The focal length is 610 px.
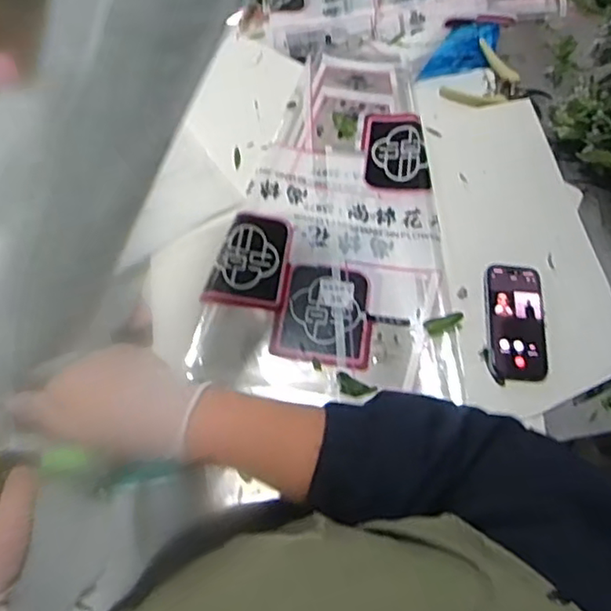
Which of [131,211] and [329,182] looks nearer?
[131,211]

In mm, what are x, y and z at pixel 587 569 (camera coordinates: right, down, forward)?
(120, 111, 269)

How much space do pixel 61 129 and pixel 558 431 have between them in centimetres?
64.1

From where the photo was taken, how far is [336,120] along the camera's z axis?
88.5 cm

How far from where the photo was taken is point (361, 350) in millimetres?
765

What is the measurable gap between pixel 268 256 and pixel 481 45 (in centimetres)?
49.8

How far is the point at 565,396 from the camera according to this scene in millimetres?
753

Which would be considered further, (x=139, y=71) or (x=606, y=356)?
(x=606, y=356)

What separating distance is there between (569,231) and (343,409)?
526 mm

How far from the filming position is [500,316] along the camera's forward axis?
77.1 centimetres

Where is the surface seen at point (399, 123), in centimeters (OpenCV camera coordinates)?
(13.9, -26.8, 87.1)

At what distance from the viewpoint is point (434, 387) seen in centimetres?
73.9

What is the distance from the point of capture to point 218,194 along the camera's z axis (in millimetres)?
840

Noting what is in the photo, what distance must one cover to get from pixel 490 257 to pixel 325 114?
1.048 ft

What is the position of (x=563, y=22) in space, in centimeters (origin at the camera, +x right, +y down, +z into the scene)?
(43.3, -47.5, 97.1)

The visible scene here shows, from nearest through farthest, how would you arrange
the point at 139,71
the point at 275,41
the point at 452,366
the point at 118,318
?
the point at 139,71 → the point at 452,366 → the point at 118,318 → the point at 275,41

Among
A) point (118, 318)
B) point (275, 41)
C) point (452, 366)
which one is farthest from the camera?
point (275, 41)

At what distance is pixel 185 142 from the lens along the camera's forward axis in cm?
85.8

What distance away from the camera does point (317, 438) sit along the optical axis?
16.65 inches

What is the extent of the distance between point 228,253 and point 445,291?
0.288 m

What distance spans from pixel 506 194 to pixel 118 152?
0.614m

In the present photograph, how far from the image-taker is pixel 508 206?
0.835m

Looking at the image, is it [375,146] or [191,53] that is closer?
[191,53]
